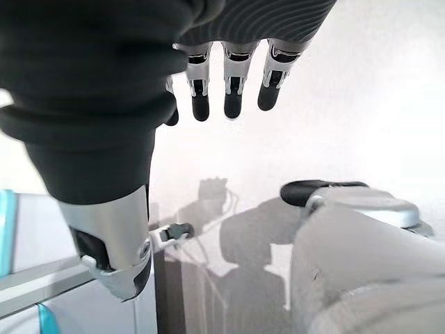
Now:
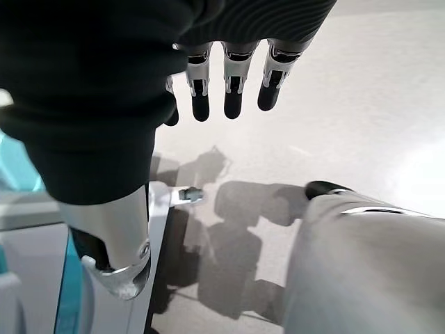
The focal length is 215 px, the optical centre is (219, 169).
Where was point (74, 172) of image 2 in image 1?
on the gripper
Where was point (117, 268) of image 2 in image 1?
on the gripper
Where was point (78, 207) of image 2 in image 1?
on the gripper
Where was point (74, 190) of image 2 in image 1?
on the gripper
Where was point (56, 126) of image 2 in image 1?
on the gripper
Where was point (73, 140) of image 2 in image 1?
on the gripper
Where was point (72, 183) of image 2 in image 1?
on the gripper
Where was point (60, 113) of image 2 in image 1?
on the gripper
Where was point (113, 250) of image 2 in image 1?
on the gripper
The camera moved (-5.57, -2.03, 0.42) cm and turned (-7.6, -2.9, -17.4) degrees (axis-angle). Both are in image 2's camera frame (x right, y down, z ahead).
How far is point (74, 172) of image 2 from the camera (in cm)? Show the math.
Match in image 1: it moves with the camera, so can't triangulate
Estimated depth: about 4.5 cm
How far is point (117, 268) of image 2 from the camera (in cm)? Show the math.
Match in image 1: it moves with the camera, so can't triangulate
Estimated depth: about 6.4 cm
